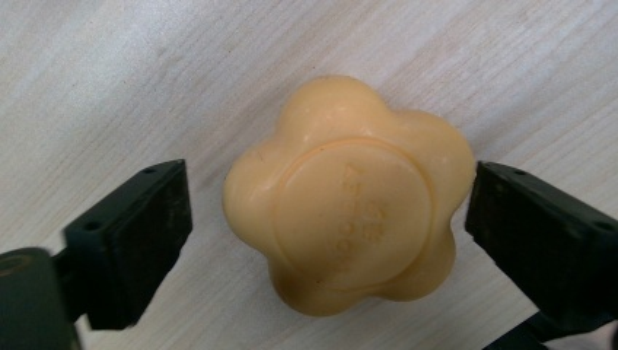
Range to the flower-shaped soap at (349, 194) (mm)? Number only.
73

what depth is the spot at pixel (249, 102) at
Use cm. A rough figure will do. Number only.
10

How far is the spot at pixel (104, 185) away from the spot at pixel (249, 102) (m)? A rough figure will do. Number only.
0.06

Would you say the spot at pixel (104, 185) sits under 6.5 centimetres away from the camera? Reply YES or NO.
NO

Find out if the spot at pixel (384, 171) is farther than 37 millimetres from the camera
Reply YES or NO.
YES

